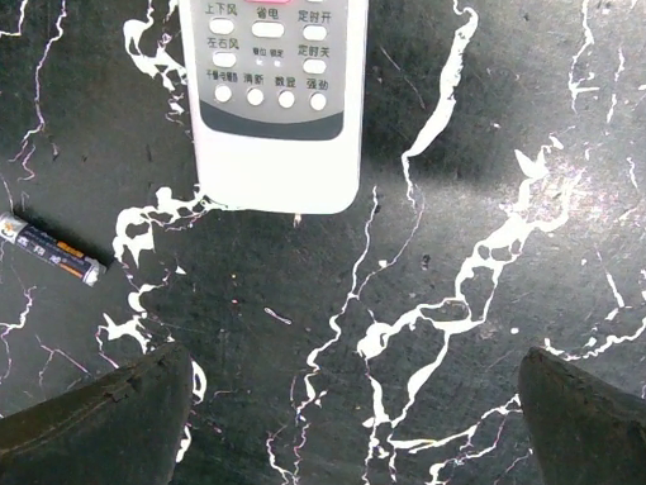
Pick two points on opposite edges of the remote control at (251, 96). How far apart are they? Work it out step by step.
Physical size ≈ 5.3 cm
Edge pixels: (190, 96), (362, 96)
Apparent size = 362 - 190 = 172 px
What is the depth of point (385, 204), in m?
0.20
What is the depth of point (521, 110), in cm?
17.6
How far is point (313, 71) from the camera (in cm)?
15.9
